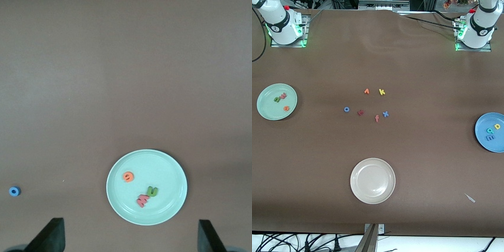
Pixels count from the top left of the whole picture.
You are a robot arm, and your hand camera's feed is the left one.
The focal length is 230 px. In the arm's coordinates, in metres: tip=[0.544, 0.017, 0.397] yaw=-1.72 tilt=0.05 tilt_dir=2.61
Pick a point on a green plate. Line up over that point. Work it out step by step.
Green plate: at (164, 170)
Where the gripper would land: (145, 139)
Error right in the picture ≈ 0.046 m
Error up in the picture ≈ -0.077 m
Picture right, in the arm's axes = (cos(yaw), sin(yaw)) = (cos(-1.72), sin(-1.72)) = (-0.149, -0.989)
Picture up, in the arm's axes = (-sin(yaw), cos(yaw)) = (0.989, -0.149)
Move = error right × picture right + error up × picture up = 0.046 × (-0.149, -0.989) + (-0.077) × (0.989, -0.149) = (-0.083, -0.034) m
New position = tip + move = (0.544, 0.017) + (-0.083, -0.034) = (0.461, -0.017) m
Length of the move = √((-0.083)² + (-0.034)²) = 0.090 m
Lined up before the move (within 0.02 m)? 0.090 ≥ 0.02, so no
